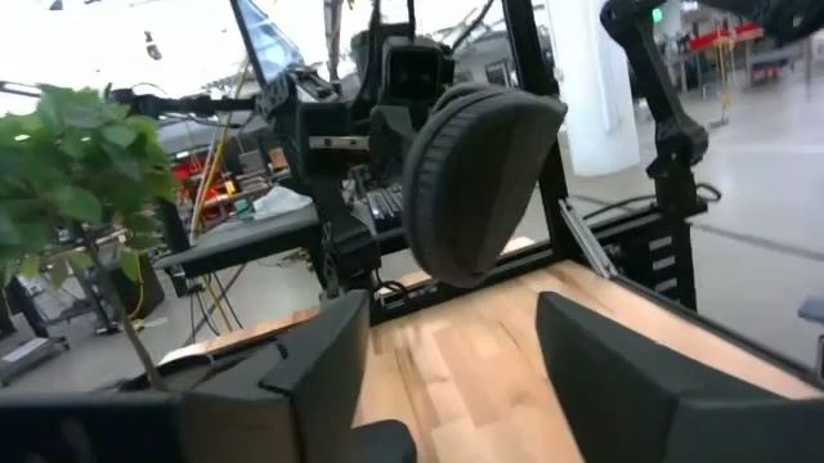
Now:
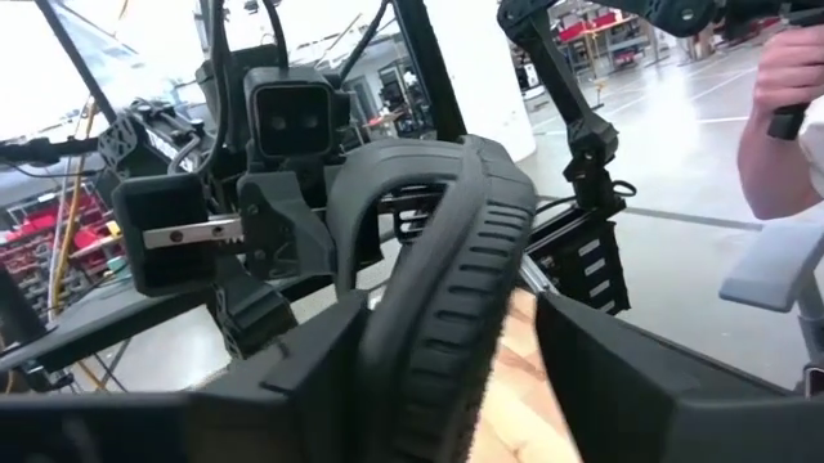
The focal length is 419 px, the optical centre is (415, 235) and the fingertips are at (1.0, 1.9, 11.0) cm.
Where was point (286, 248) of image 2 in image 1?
[394, 160]
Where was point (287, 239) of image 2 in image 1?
[396, 155]
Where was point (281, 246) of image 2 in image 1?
[391, 158]
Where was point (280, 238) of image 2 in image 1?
[391, 154]
